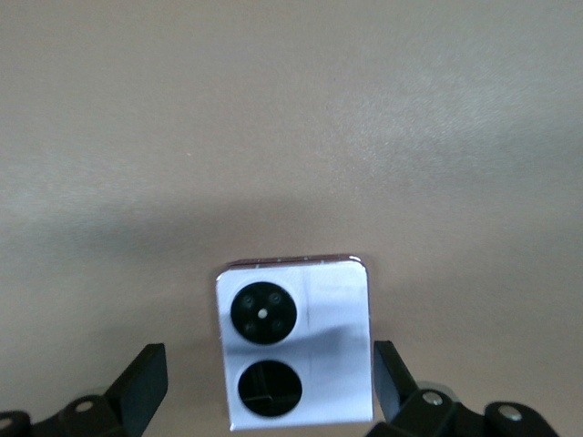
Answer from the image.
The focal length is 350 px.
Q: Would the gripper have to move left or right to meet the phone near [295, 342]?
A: Right.
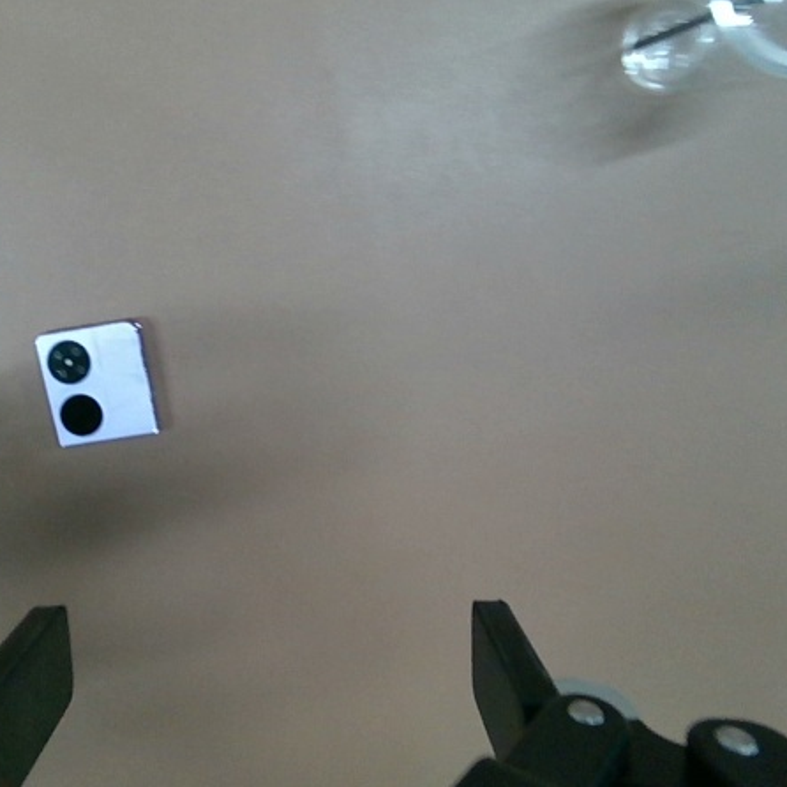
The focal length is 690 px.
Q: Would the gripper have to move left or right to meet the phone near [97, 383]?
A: Left.
